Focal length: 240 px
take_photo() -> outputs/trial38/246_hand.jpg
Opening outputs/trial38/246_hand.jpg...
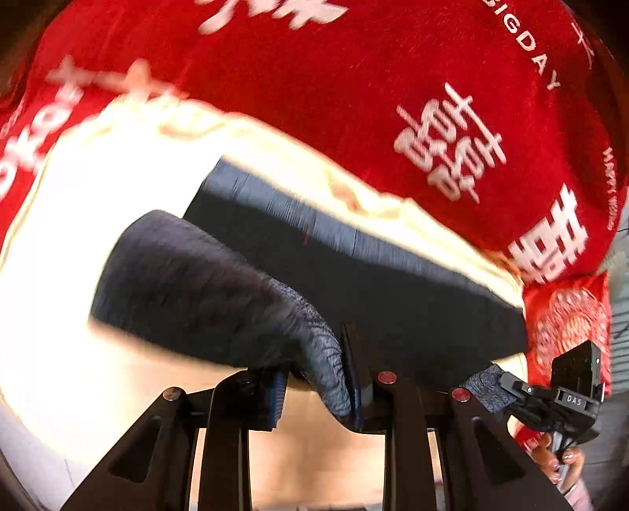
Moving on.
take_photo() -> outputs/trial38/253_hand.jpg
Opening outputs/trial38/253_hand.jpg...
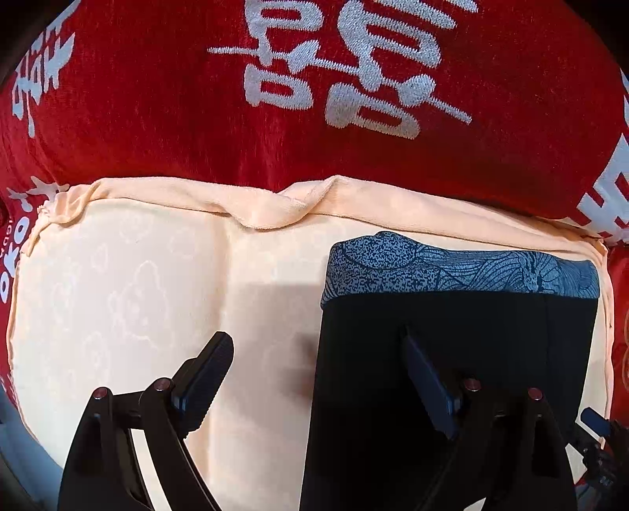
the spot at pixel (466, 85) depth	9.4 centimeters
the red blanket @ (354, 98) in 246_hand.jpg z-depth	22.4 centimeters
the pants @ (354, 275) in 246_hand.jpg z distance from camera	28.5 centimeters
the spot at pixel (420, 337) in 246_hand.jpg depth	29.9 centimeters
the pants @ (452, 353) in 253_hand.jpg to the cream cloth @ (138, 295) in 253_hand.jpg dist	25.5 centimeters
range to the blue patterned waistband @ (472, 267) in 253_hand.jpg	12.4 centimeters
